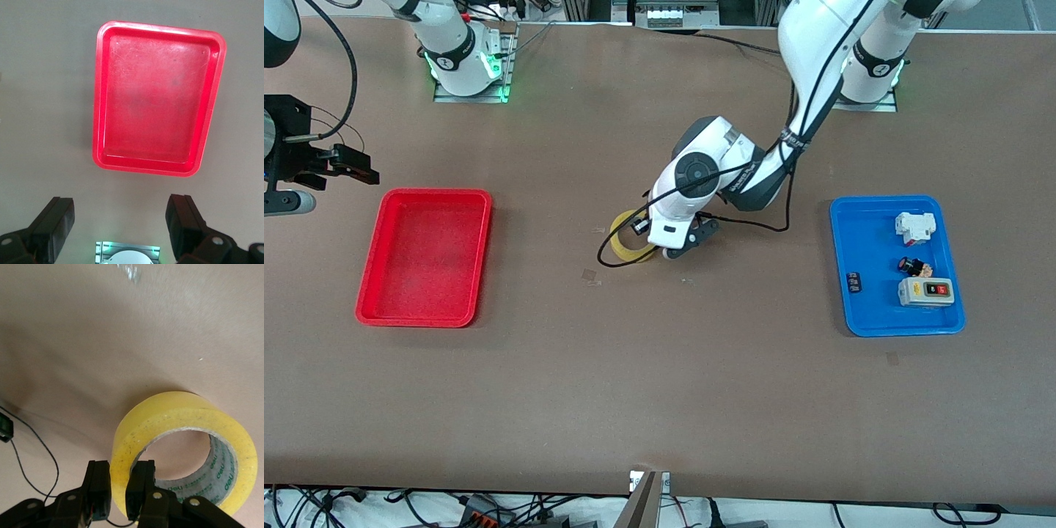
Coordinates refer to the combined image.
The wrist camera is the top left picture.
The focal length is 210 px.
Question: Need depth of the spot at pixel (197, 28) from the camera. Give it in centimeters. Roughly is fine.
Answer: 44 cm

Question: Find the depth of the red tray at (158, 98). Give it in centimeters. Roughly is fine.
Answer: 49 cm

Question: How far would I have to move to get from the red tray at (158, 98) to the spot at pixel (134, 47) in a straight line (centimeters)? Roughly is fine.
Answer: 12 cm

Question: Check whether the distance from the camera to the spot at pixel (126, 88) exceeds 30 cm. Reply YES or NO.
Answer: YES

